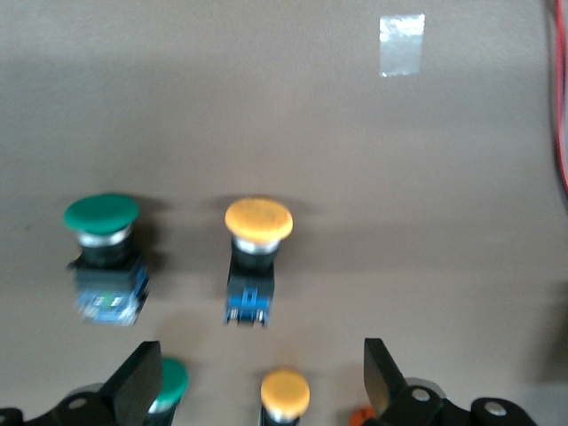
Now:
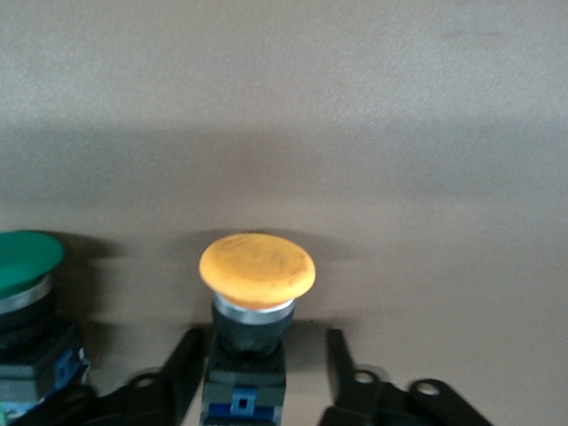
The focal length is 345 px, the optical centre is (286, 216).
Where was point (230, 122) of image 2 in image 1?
[241, 127]
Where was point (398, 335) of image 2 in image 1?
[348, 263]
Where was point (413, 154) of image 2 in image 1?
[359, 149]
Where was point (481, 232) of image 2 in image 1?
[403, 199]
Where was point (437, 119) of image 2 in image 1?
[375, 127]
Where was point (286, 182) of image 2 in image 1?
[277, 165]
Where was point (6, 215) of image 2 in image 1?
[99, 184]
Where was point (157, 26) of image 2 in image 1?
[195, 67]
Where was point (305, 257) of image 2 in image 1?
[287, 214]
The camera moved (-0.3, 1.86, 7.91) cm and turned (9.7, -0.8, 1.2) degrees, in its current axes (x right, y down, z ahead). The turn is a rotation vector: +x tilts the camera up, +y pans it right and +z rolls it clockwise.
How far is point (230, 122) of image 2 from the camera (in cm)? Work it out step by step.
In image 1: (241, 127)
Lens distortion: small
With the camera's turn undone = (241, 127) rotated by (-9.7, 0.8, -1.2) degrees = (246, 188)
Disparity in y = 188 − 122 = 66 px
Pixels from centre = 188 − 216 = -28 px
Depth = (focal length × move down − pixels from centre × move ahead) ÷ disparity = (345 × 1.86 − (-28) × 7.91) ÷ 66 = (641.7 − (-221.48)) ÷ 66 = 863.18 ÷ 66 = 13.1 cm
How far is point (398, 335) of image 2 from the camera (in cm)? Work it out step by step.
In image 1: (348, 263)
Lens distortion: small
With the camera's turn undone = (348, 263) rotated by (-9.7, 0.8, -1.2) degrees = (357, 323)
Disparity in x = 357 − 398 = -41 px
Pixels from centre = 357 − 286 = 71 px
Depth = (focal length × move right − pixels from centre × move ahead) ÷ disparity = (345 × (-0.3) − 71 × 7.91) ÷ (-41) = (-103.5 − 561.61) ÷ (-41) = -665.11 ÷ (-41) = 16.2 cm
